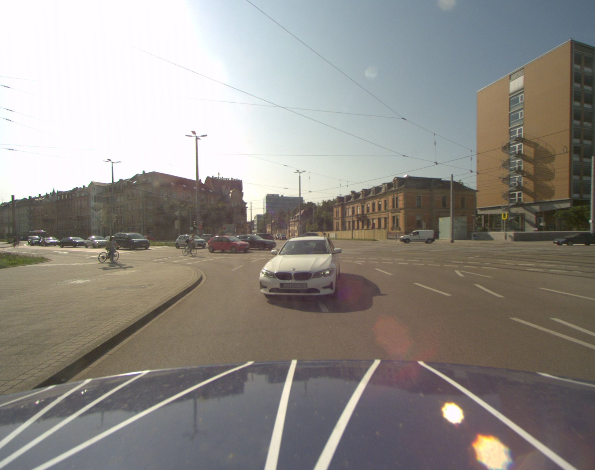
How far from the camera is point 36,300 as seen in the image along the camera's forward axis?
21.6ft

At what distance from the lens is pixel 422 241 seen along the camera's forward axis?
110 ft

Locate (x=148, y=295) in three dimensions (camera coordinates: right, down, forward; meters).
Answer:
(-4.03, 1.64, 6.58)

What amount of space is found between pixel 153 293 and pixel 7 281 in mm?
7421

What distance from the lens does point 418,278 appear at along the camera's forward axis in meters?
8.56

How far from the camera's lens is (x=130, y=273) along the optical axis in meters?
11.4

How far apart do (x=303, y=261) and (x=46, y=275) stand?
12.0 metres

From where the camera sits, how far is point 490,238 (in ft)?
137

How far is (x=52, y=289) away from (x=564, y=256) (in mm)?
25646

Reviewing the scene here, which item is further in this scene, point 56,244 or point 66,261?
point 56,244

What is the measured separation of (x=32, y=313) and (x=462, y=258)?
59.6 ft

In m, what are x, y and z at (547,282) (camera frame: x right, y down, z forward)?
(7.99, 1.52, 7.93)

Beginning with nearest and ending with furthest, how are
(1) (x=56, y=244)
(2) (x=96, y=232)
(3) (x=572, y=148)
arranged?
(1) (x=56, y=244) < (3) (x=572, y=148) < (2) (x=96, y=232)

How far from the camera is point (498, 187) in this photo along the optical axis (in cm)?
6078

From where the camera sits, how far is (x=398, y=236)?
51.6 meters

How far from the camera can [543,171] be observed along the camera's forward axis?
5242cm

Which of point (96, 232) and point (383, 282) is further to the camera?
point (96, 232)

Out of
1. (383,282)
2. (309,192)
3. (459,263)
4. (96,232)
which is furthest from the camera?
(96,232)

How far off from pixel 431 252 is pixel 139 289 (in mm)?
19545

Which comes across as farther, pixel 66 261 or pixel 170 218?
pixel 170 218

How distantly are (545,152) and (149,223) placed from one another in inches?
3707

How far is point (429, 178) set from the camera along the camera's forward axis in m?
57.4

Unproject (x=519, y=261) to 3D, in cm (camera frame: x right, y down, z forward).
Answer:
(1200, 142, 1345)
